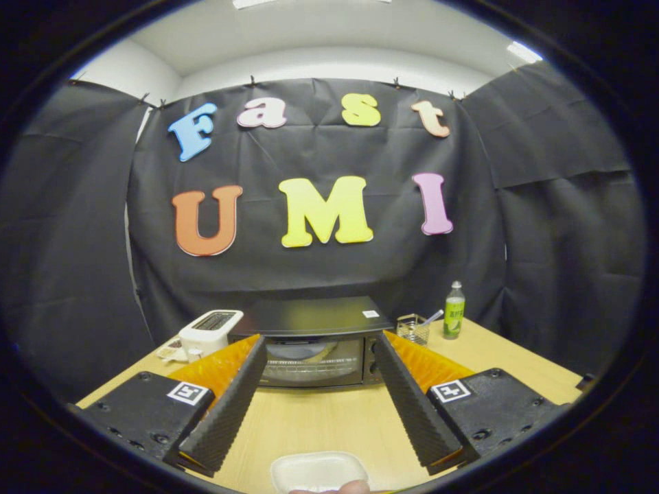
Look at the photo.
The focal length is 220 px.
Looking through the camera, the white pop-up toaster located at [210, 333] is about 16.3 in away.
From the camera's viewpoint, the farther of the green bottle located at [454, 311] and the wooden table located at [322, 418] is the green bottle.
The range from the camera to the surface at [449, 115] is 34.7 in.
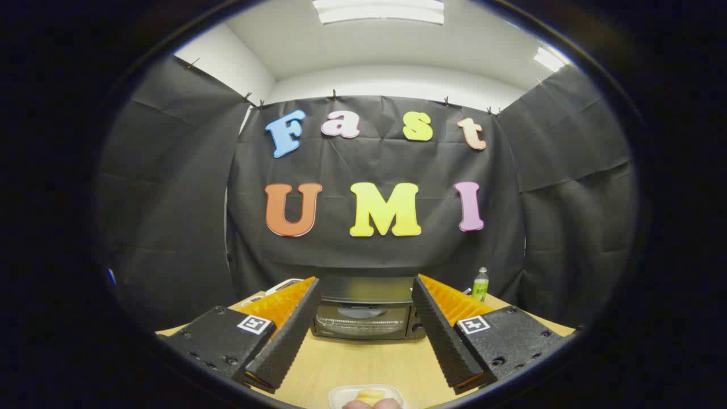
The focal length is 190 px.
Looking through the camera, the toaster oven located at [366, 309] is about 15.4 in away.
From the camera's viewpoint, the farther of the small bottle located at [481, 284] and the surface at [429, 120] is the surface at [429, 120].
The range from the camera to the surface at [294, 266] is 30.8 in.
